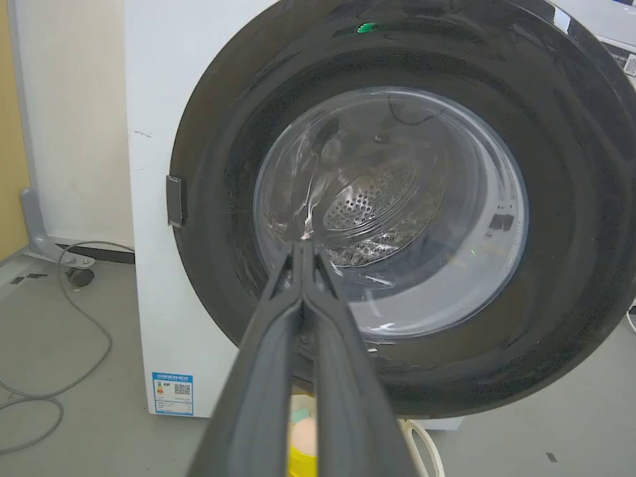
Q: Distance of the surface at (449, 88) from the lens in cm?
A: around 34.9 cm
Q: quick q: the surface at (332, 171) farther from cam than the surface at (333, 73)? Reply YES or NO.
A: YES
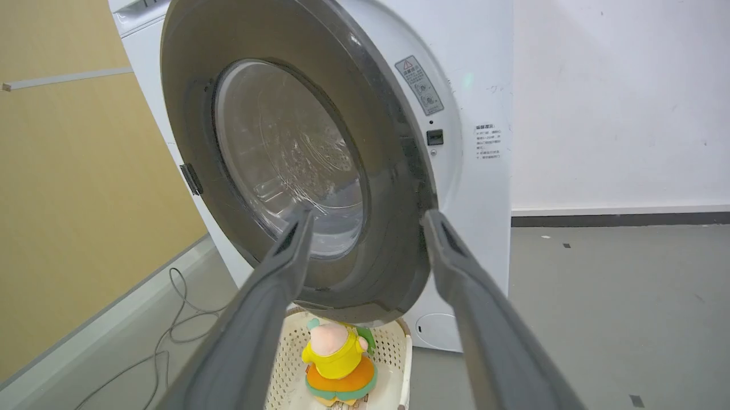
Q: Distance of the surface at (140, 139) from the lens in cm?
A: around 97.9 cm
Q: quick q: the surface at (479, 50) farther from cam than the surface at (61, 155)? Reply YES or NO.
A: NO
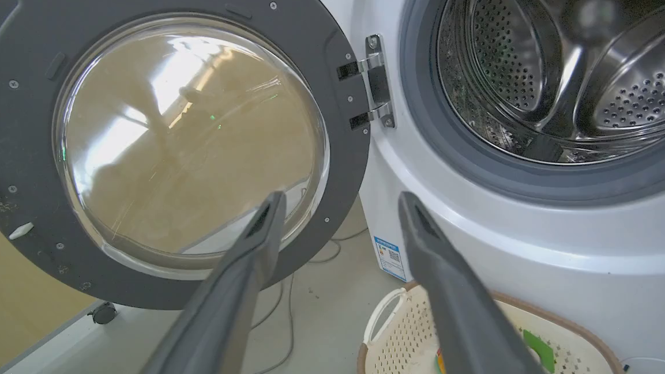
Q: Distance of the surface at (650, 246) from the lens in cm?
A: around 27.7 cm
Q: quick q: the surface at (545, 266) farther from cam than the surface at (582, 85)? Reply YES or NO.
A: NO
